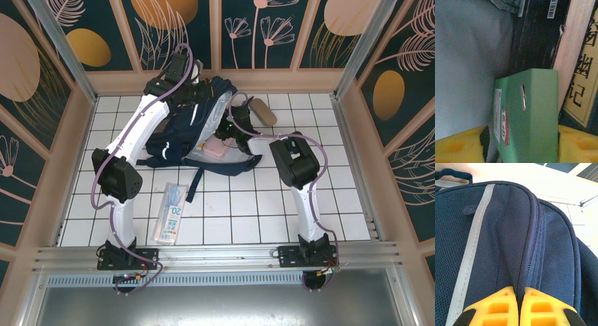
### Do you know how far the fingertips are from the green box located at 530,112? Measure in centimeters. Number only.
2.9

